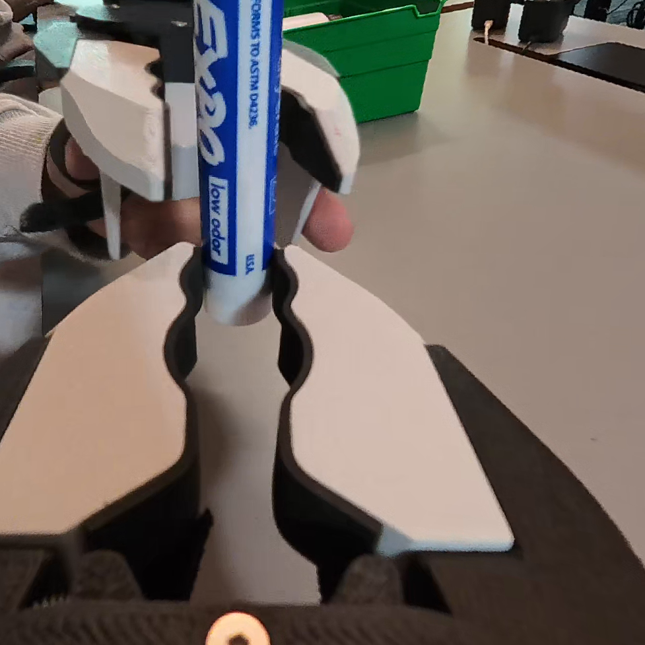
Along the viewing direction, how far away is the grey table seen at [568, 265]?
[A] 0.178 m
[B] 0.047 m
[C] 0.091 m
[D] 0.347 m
D
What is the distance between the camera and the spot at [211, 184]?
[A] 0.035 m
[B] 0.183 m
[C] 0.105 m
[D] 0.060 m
C
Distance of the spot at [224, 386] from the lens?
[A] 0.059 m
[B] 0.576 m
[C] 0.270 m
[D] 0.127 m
C
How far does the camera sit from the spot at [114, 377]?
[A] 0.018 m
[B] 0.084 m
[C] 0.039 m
B
